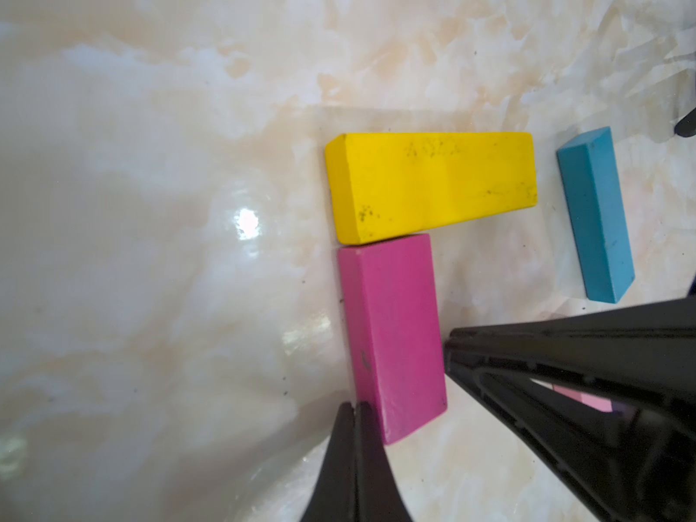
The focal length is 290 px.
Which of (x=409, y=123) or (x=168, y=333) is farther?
(x=409, y=123)

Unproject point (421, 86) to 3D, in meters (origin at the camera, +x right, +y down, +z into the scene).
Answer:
(0.028, -0.062, 0.109)

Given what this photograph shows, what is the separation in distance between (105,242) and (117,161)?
18 millimetres

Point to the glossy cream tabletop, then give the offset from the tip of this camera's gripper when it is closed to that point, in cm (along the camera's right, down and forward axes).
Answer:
(124, 226), offset (-5.6, -5.6, -2.6)

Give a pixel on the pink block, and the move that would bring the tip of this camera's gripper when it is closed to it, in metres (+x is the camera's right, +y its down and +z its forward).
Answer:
[392,334], offset (0.011, -0.027, -0.006)

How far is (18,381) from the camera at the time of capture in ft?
0.209

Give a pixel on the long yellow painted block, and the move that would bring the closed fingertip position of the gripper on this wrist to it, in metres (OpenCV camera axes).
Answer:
(430, 185), offset (0.024, -0.072, -0.003)

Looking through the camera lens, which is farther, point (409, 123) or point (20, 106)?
point (409, 123)

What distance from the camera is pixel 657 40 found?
0.211 metres

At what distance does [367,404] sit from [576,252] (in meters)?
0.157

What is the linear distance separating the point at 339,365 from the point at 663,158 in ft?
1.002

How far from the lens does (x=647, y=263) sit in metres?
0.218

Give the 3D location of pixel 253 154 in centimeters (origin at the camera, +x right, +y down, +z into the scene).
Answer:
(-2.6, -2.8, 8.3)

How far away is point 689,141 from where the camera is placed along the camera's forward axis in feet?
0.825

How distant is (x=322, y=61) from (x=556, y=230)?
145 mm

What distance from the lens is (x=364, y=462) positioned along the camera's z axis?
7.0 cm

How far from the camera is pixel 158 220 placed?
7.4cm

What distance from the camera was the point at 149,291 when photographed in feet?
0.242

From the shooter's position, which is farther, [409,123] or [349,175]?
[409,123]

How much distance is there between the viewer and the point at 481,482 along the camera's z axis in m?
0.137
